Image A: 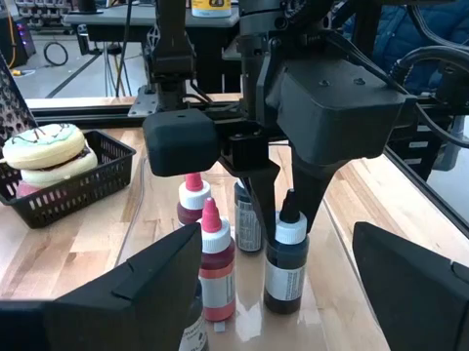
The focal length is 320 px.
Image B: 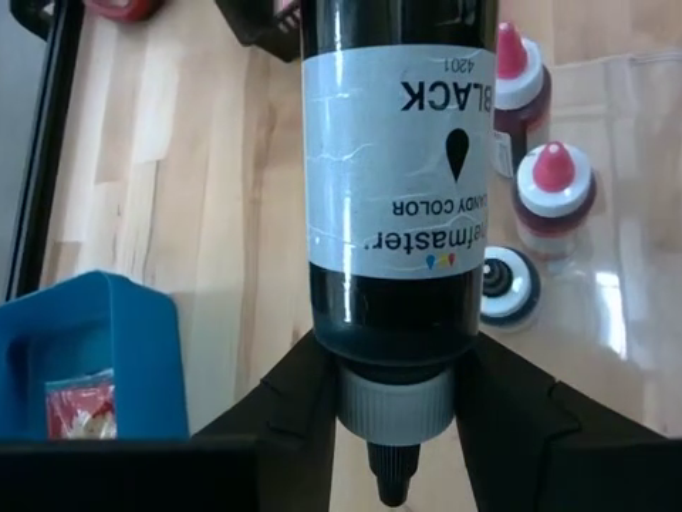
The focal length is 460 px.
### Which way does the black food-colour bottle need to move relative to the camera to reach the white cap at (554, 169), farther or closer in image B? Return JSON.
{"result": "farther"}

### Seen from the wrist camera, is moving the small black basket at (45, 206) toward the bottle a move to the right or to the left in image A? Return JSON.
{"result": "right"}

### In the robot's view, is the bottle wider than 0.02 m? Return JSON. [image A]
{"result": true}

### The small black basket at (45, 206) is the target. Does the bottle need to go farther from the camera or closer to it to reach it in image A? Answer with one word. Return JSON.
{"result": "farther"}

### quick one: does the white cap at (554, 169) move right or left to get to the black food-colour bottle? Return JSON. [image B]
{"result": "left"}

